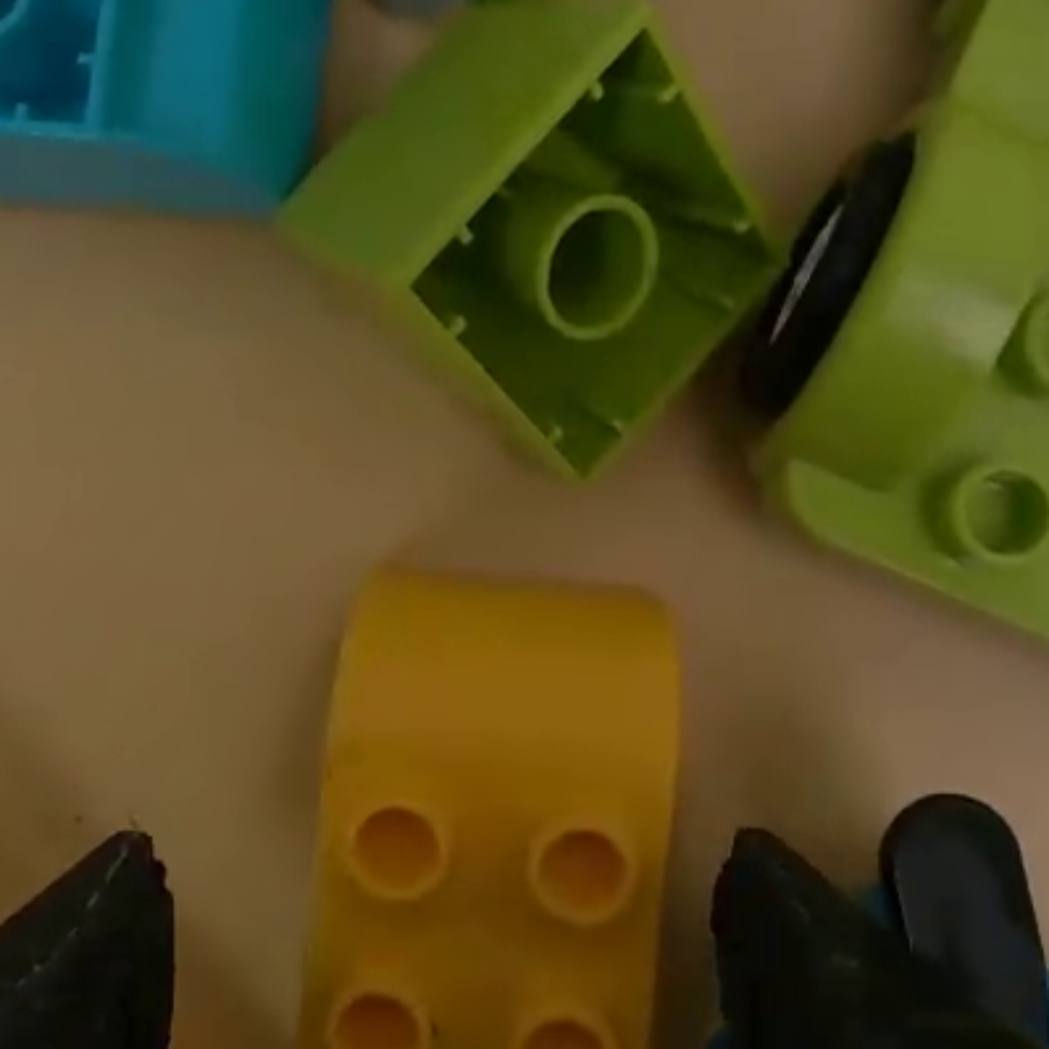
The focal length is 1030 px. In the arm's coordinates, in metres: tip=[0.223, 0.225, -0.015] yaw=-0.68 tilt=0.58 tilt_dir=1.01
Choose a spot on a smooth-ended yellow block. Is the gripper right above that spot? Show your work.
Smooth-ended yellow block: pixel (500, 732)
Where the gripper would land: (435, 892)
Offset right in the picture ≈ 0.006 m
Offset up in the picture ≈ 0.014 m
Picture right, in the arm's axes = (cos(yaw), sin(yaw)) = (cos(-0.68), sin(-0.68)) = (0.778, -0.629)
Picture up, in the arm's axes = (-sin(yaw), cos(yaw)) = (0.629, 0.778)
Move = offset right · picture right + offset up · picture up = 0.006 · (0.778, -0.629) + 0.014 · (0.629, 0.778) = (0.013, 0.007) m
Goal = tip + move = (0.223, 0.225) + (0.013, 0.007) = (0.236, 0.232) m
Length of the move = √(0.013² + 0.007²) = 0.015 m
Lined up (within 0.02 m)? 0.015 < 0.02, so yes
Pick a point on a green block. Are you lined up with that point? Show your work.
Green block: pixel (553, 235)
Where the gripper would land: (435, 892)
Offset right in the picture ≈ 0.012 m
Offset up in the picture ≈ 0.058 m
Picture right, in the arm's axes = (cos(yaw), sin(yaw)) = (cos(-0.68), sin(-0.68)) = (0.778, -0.629)
Picture up, in the arm's axes = (-sin(yaw), cos(yaw)) = (0.629, 0.778)
Move = offset right · picture right + offset up · picture up = 0.012 · (0.778, -0.629) + 0.058 · (0.629, 0.778) = (0.046, 0.038) m
Goal = tip + move = (0.223, 0.225) + (0.046, 0.038) = (0.269, 0.263) m
Length of the move = √(0.046² + 0.038²) = 0.060 m
Lined up (within 0.02 m)? 0.060 ≥ 0.02, so no
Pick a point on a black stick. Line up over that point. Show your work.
Black stick: pixel (966, 908)
Where the gripper would land: (435, 892)
Offset right in the picture ≈ 0.045 m
Offset up in the picture ≈ 0.000 m
Picture right, in the arm's axes = (cos(yaw), sin(yaw)) = (cos(-0.68), sin(-0.68)) = (0.778, -0.629)
Picture up, in the arm's axes = (-sin(yaw), cos(yaw)) = (0.629, 0.778)
Move = offset right · picture right + offset up · picture up = 0.045 · (0.778, -0.629) + 0.000 · (0.629, 0.778) = (0.035, -0.028) m
Goal = tip + move = (0.223, 0.225) + (0.035, -0.028) = (0.258, 0.197) m
Length of the move = √(0.035² + (-0.028)²) = 0.045 m
Already lined up (within 0.02 m)? 0.045 ≥ 0.02, so no
